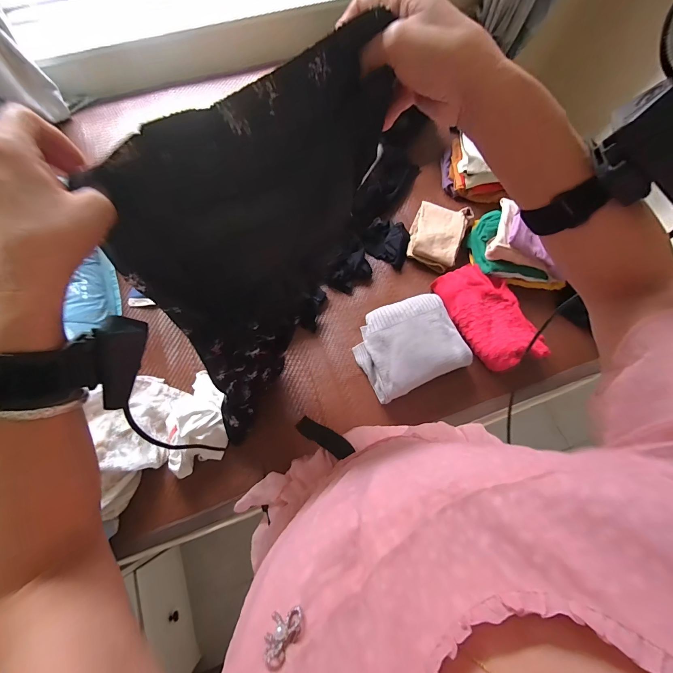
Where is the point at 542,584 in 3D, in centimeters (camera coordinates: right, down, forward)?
(9.6, 11.6, 14.8)

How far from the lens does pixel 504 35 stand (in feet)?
3.900

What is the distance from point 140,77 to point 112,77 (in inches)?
3.41

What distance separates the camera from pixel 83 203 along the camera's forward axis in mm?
213

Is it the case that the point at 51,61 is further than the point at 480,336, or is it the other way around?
the point at 51,61

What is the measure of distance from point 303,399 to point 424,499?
2.156 feet

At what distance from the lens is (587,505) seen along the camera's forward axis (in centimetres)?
16.2

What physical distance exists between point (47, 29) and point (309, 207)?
95.5 cm

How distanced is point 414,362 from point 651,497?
2.090 feet

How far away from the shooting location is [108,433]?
690 mm

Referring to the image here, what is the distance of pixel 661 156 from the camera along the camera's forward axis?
195 millimetres

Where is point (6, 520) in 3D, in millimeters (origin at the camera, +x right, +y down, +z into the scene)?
(-208, 116, 199)

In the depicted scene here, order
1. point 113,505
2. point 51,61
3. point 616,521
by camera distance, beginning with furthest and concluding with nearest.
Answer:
point 51,61 > point 113,505 > point 616,521

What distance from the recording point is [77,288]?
76.4 cm

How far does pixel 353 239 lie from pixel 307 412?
0.490 m

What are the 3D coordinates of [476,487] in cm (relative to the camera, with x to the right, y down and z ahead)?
(8.1, 8.7, 18.3)

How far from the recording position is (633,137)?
0.193m

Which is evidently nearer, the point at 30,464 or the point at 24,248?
the point at 24,248

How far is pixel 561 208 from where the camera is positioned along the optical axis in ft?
0.791

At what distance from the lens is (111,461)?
2.188ft

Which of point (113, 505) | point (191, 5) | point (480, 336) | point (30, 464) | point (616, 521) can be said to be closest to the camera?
point (616, 521)

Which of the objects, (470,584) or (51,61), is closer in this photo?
(470,584)

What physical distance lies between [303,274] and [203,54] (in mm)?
984
